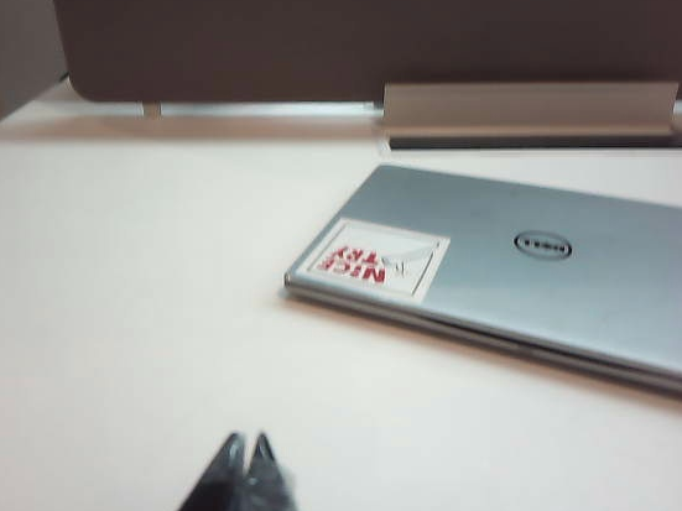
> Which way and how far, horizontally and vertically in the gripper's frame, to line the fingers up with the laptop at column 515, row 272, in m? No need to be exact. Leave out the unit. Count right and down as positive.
0.16, 0.14
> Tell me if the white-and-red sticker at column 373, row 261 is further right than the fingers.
Yes
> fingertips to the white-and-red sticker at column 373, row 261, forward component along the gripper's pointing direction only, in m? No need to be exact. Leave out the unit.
0.28
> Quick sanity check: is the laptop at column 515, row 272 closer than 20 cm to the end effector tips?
No
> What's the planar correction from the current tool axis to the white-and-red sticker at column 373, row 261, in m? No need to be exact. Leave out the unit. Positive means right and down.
0.06, 0.14
